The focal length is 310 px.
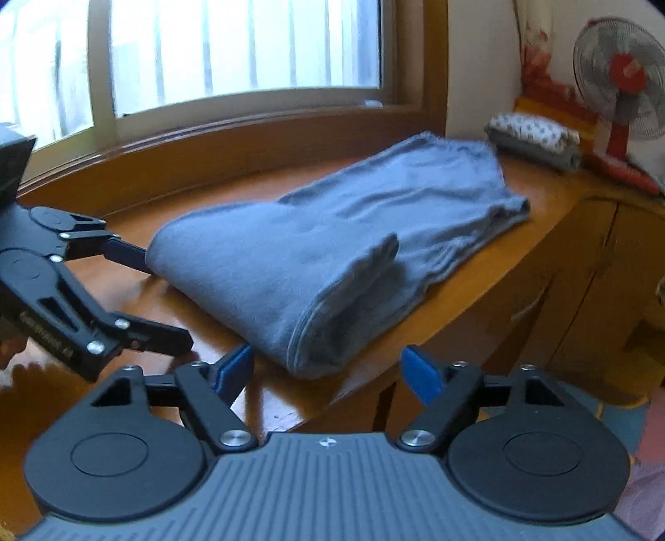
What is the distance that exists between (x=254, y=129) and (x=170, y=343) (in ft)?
1.246

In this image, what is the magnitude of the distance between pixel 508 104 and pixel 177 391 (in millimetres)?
1113

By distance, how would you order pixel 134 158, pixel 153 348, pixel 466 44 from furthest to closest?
pixel 466 44 → pixel 134 158 → pixel 153 348

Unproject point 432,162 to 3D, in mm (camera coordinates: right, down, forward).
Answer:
(170, -173, 444)

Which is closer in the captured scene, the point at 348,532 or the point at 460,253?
the point at 348,532

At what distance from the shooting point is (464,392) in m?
0.069

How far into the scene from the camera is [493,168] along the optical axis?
0.434 metres

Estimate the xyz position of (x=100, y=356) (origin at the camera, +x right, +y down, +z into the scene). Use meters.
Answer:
(-0.104, 0.039, 0.110)

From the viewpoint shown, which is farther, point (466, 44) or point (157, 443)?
point (466, 44)

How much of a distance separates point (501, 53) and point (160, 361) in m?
1.090

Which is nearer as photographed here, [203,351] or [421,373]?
[421,373]

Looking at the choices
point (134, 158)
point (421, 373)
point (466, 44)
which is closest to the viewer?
point (421, 373)

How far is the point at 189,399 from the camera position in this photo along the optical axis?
0.220 feet

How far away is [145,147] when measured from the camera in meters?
0.357

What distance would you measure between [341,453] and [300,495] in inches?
0.51

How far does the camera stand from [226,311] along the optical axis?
0.175m

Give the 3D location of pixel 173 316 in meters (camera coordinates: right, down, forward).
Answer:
(-0.112, 0.033, 0.207)

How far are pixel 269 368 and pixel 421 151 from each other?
1.488 feet

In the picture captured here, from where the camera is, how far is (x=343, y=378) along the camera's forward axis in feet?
0.559

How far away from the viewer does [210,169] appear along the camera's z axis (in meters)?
0.430

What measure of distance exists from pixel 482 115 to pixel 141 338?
930mm

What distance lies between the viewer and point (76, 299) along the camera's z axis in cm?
11.9

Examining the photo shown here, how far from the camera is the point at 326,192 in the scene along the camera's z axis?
35.8 cm
